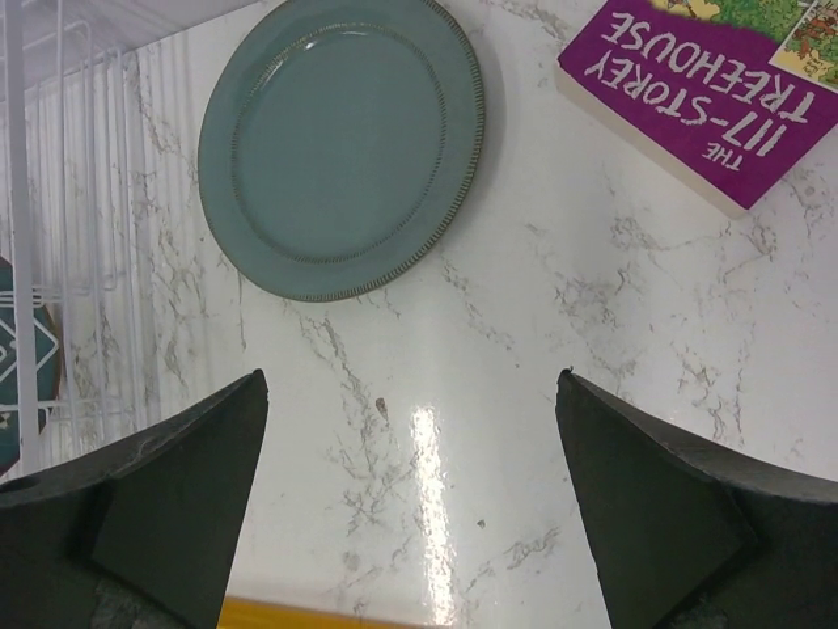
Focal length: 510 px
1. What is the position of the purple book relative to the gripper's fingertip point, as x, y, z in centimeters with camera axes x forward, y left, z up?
[10.9, -15.3, 13.4]
